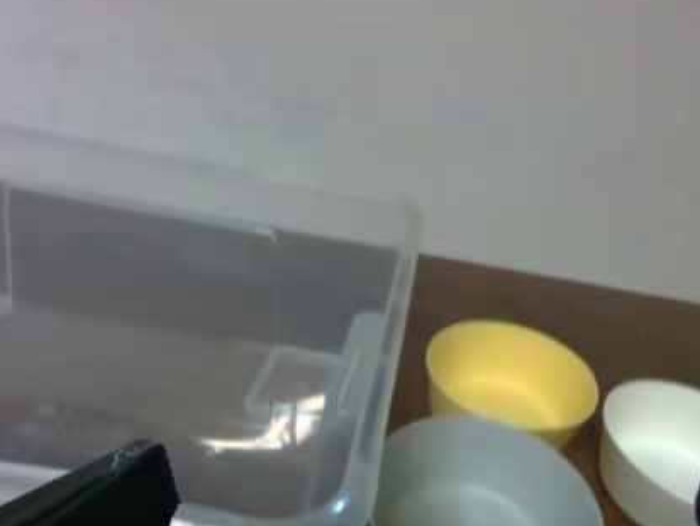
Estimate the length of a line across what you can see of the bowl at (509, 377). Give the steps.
True size ≈ 12.0 cm
Edges: (427, 356), (597, 402)
Size in the image = √((597 - 427)² + (402 - 356)²) = 176 px
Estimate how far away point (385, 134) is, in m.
0.547
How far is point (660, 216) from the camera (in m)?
0.579
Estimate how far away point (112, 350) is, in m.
0.375
